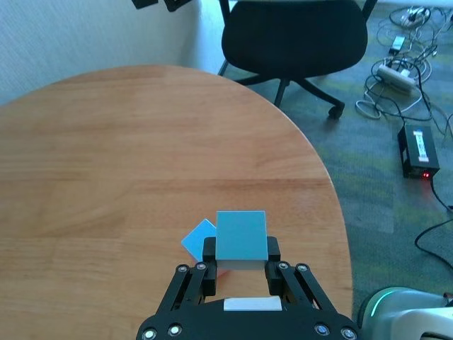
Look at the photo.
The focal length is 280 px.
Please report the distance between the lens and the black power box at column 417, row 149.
The distance from the camera to the black power box at column 417, row 149 is 44.5 in.
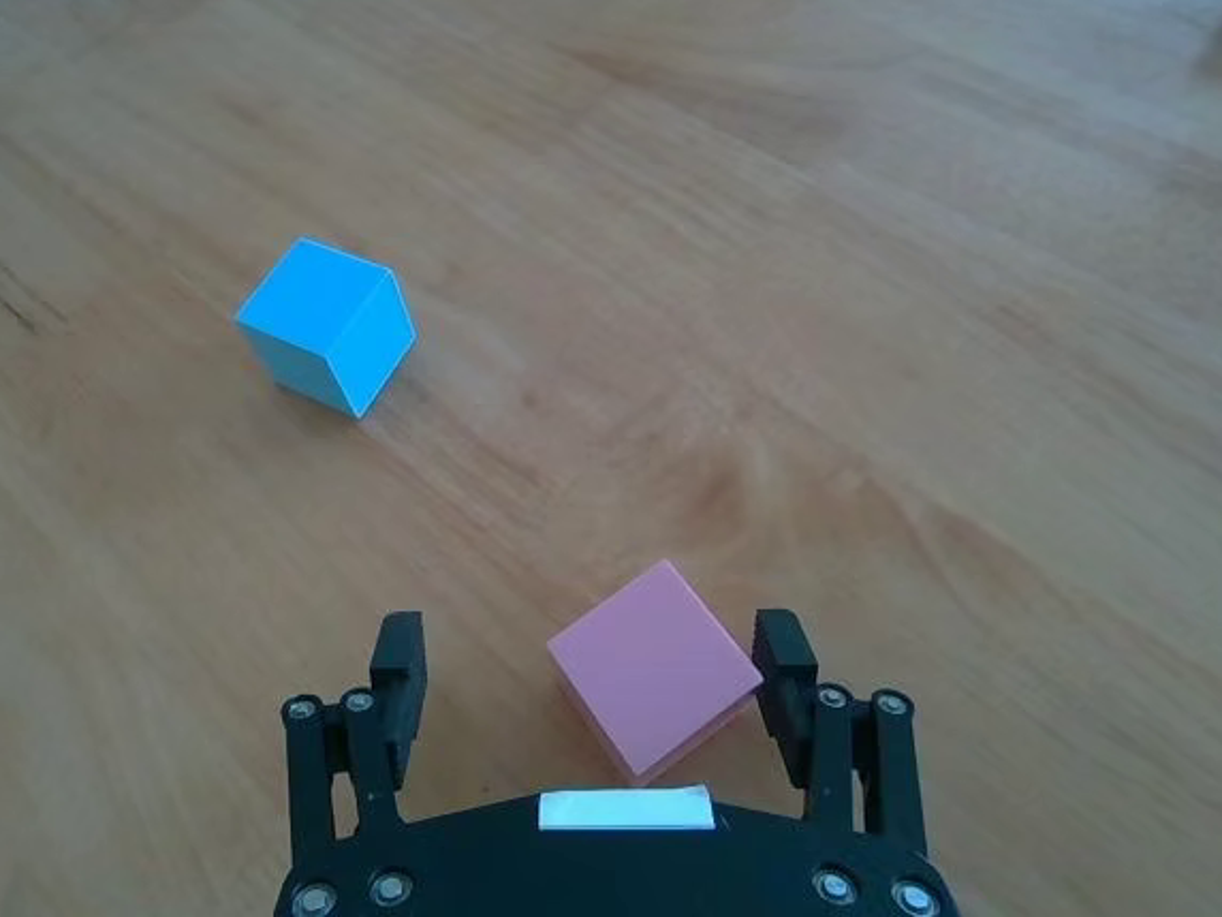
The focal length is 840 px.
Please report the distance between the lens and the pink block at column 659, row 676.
The distance from the camera to the pink block at column 659, row 676 is 6.3 in.
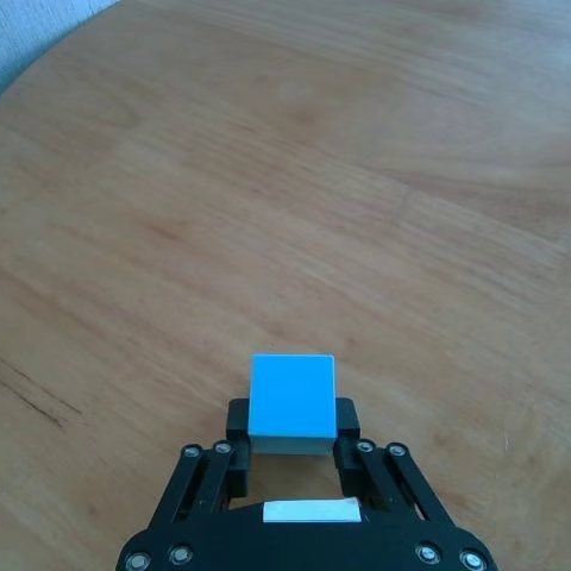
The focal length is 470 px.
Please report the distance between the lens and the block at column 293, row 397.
The distance from the camera to the block at column 293, row 397 is 6.5 in.
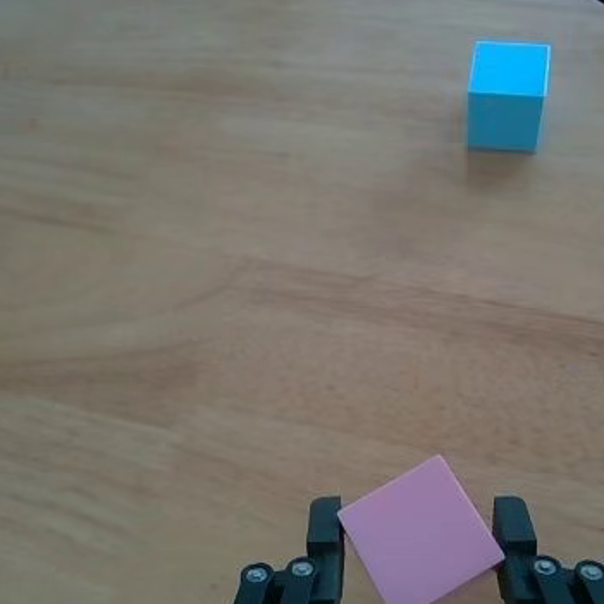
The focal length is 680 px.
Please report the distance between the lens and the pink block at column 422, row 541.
The distance from the camera to the pink block at column 422, row 541 is 6.4 in.
